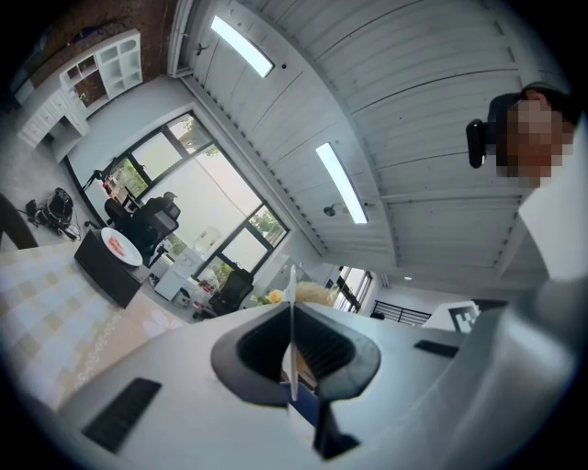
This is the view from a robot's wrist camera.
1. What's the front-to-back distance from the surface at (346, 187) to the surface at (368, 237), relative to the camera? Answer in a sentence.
The surface at (368, 237) is more remote from the camera than the surface at (346, 187) by 0.90 metres.
